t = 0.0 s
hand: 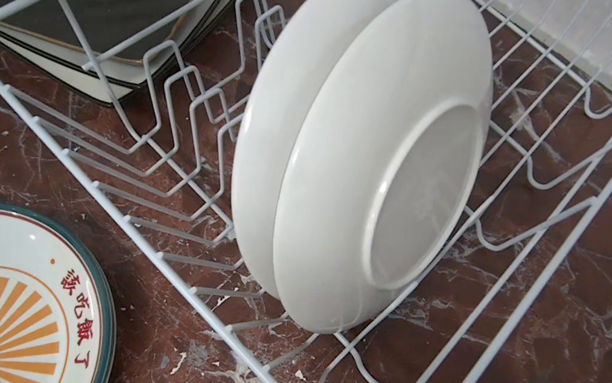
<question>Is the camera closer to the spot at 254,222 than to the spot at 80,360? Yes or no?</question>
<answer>yes</answer>
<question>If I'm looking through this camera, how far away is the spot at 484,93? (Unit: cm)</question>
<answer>around 23.6cm</answer>
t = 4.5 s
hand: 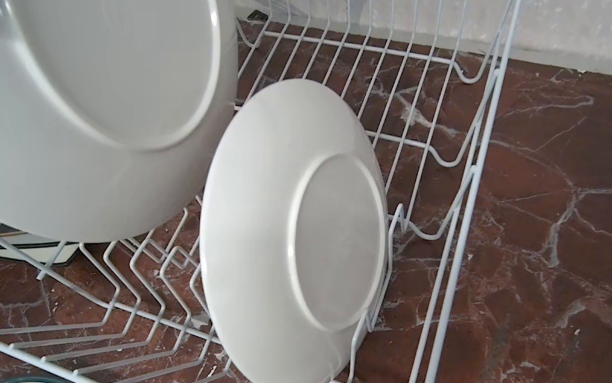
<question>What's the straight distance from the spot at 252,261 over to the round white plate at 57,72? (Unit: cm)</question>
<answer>around 11.4cm</answer>
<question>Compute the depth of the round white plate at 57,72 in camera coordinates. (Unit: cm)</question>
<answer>around 17.5cm</answer>
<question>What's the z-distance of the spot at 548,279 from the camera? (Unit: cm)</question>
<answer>around 33.2cm</answer>
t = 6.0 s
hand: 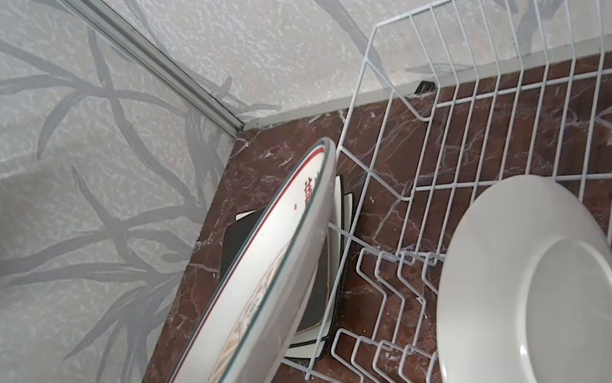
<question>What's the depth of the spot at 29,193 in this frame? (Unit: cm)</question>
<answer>around 69.1cm</answer>
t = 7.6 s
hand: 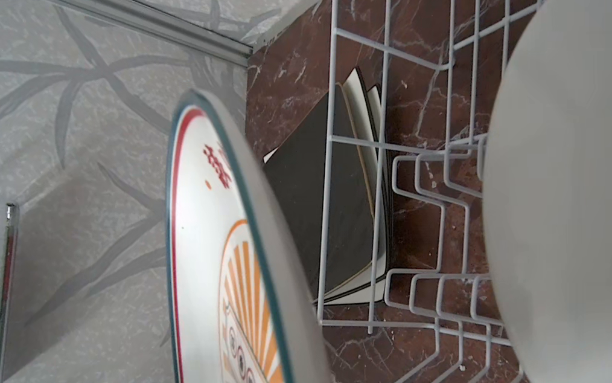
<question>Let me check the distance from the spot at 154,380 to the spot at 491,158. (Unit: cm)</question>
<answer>around 73.4cm</answer>
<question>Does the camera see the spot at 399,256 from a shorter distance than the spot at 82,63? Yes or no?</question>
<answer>yes</answer>
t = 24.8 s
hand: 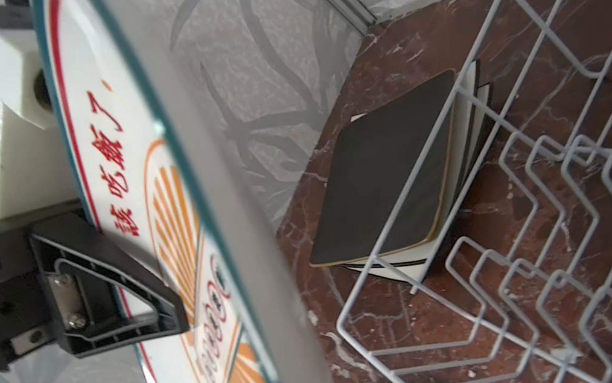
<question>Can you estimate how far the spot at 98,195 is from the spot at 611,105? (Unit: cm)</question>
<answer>around 37.9cm</answer>
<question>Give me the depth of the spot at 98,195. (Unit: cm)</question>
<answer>around 18.9cm</answer>
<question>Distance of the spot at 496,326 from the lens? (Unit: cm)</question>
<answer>around 32.5cm</answer>
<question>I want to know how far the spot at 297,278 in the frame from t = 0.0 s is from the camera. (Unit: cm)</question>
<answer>around 19.9cm</answer>
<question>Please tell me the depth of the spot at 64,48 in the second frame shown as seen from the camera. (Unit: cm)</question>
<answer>around 17.8cm</answer>
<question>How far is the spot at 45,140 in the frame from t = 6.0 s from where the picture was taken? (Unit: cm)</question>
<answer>around 71.2cm</answer>
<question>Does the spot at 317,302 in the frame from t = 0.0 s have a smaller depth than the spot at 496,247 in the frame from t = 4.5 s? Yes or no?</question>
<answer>yes</answer>
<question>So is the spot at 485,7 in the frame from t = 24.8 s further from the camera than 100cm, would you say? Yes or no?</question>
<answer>no</answer>
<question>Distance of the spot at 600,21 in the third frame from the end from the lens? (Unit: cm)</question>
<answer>around 44.5cm</answer>
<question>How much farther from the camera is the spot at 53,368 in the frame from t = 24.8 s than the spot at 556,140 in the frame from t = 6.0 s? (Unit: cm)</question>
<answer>26.5cm</answer>
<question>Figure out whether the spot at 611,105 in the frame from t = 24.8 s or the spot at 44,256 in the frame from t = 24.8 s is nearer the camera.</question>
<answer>the spot at 44,256 in the frame from t = 24.8 s</answer>
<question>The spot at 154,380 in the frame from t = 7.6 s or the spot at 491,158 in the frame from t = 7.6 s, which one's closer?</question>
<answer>the spot at 491,158 in the frame from t = 7.6 s</answer>
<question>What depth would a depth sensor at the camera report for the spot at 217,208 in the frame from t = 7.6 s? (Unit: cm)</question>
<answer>around 17.5cm</answer>
